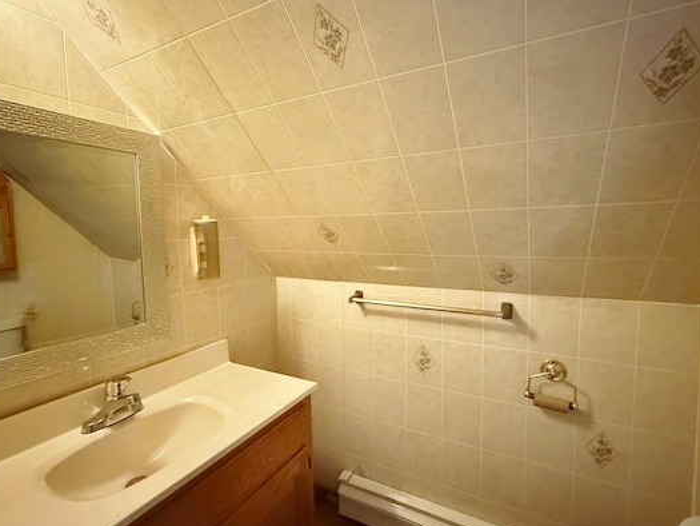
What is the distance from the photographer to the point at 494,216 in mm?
983

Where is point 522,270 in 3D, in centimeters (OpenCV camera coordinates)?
(61, 2, 111)

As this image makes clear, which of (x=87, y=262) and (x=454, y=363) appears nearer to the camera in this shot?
(x=87, y=262)

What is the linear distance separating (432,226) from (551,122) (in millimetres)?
462

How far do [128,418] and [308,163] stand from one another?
3.18ft

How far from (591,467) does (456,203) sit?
43.2 inches

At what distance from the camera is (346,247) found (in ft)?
4.50

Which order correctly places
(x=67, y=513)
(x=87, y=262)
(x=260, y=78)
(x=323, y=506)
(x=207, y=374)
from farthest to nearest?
(x=323, y=506), (x=207, y=374), (x=87, y=262), (x=260, y=78), (x=67, y=513)

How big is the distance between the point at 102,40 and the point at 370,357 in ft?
4.85

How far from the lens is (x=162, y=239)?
1.19m

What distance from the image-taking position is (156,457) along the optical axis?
3.57 ft

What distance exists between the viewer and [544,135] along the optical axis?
755 millimetres

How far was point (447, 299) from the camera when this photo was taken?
52.8 inches

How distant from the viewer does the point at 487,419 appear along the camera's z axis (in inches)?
52.3

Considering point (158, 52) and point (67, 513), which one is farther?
point (158, 52)

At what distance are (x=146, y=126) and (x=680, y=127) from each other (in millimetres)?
1510

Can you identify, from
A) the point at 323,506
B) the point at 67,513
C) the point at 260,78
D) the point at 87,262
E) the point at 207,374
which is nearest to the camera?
the point at 67,513

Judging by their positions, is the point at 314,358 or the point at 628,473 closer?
the point at 628,473

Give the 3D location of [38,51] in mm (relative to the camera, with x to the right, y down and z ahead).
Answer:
(-834, -571, 910)

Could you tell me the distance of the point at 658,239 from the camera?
0.87 m

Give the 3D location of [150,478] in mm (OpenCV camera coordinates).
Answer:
(-454, 492, 787)

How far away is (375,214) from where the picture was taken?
45.4 inches

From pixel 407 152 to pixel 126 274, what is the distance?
0.98 meters
